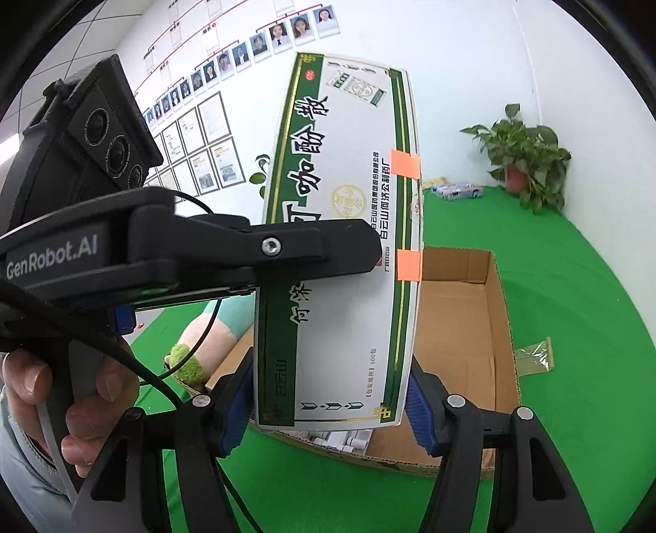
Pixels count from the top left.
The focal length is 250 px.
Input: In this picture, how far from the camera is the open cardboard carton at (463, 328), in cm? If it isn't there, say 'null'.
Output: Roughly 37.0 centimeters
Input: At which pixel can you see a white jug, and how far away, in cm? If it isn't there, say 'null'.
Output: null
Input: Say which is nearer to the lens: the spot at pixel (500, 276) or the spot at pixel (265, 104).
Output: The spot at pixel (500, 276)
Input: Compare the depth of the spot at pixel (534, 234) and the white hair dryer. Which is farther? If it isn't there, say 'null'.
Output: null
